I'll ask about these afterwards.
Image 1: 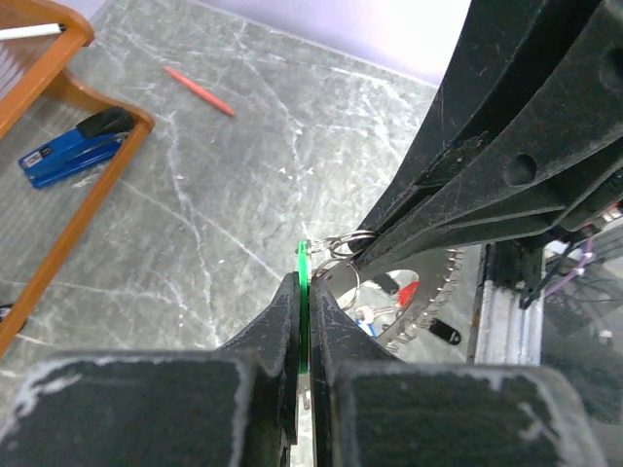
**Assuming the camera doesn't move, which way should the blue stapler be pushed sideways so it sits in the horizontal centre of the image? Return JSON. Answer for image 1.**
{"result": "right"}

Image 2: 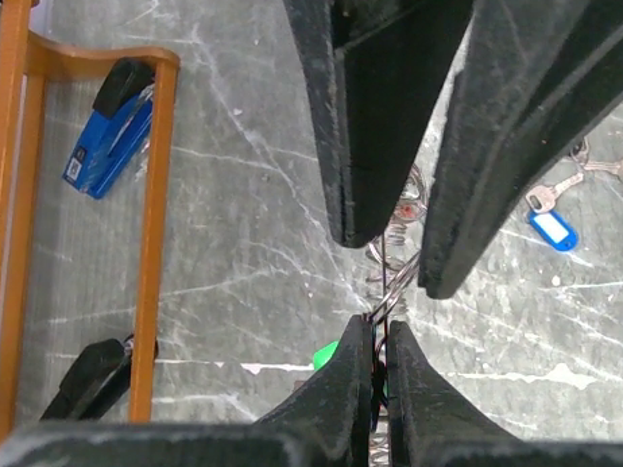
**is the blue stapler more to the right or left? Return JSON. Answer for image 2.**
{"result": "left"}

